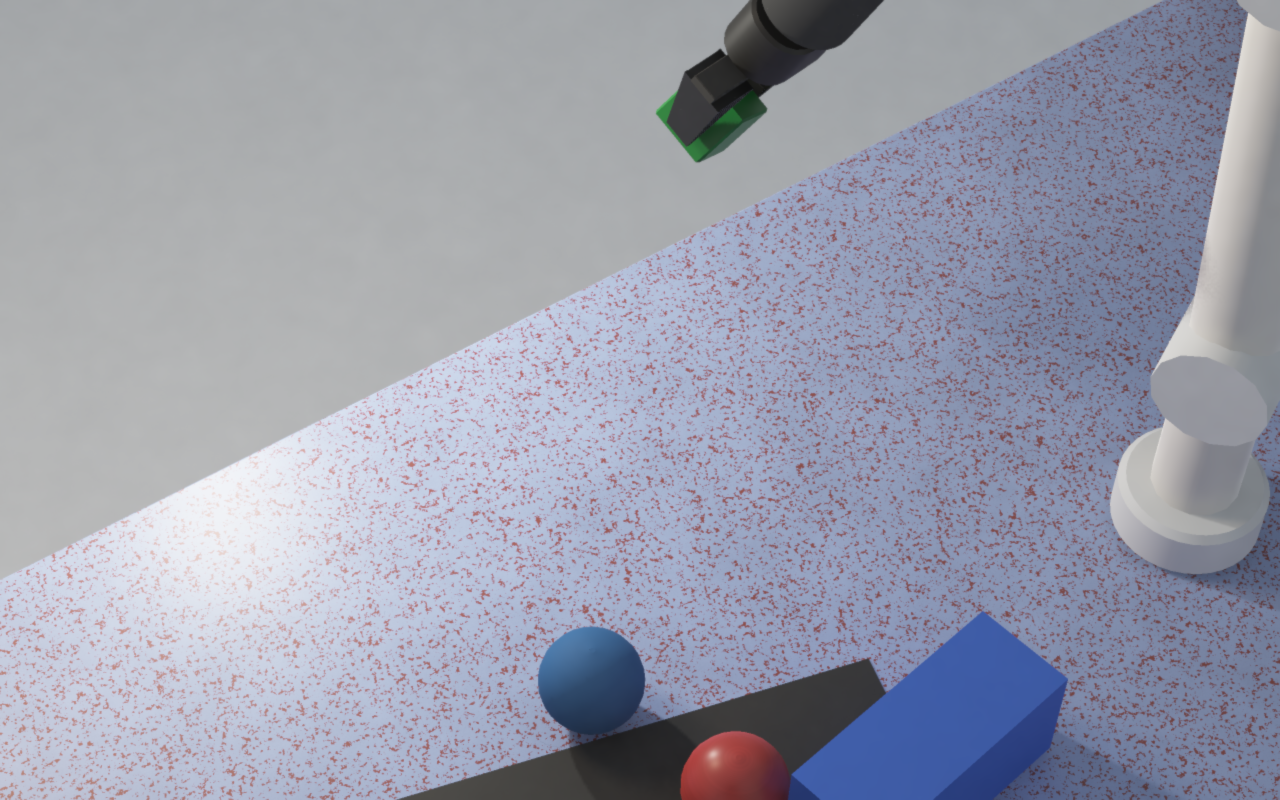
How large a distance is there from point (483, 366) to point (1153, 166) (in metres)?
0.45

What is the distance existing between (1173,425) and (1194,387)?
0.06 metres

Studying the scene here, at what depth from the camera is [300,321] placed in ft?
8.17

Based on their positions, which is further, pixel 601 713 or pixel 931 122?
pixel 931 122

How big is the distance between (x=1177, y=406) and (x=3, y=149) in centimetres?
142.7

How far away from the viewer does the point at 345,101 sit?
2664mm

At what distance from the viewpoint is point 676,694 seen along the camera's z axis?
5.029 feet

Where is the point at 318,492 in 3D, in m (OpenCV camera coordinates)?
(-0.182, 0.052, 1.612)

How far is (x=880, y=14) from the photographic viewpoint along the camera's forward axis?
2.76m

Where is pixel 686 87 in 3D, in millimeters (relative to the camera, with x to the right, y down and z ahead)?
(24, -164, 1495)

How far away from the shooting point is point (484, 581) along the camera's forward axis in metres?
1.58

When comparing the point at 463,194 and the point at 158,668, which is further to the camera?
the point at 463,194

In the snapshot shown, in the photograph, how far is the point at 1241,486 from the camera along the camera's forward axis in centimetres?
159.0

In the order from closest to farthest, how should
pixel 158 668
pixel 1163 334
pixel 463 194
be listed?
pixel 158 668, pixel 1163 334, pixel 463 194

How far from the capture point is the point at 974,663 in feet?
4.83

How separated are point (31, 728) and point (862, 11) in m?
0.57

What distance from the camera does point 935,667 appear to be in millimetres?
1469

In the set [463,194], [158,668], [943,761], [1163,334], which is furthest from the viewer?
[463,194]

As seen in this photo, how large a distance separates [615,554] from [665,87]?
1163 millimetres

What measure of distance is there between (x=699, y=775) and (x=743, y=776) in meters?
0.02

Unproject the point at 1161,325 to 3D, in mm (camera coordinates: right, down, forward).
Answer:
(313, -45, 1710)

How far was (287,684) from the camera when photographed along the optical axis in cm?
153.0
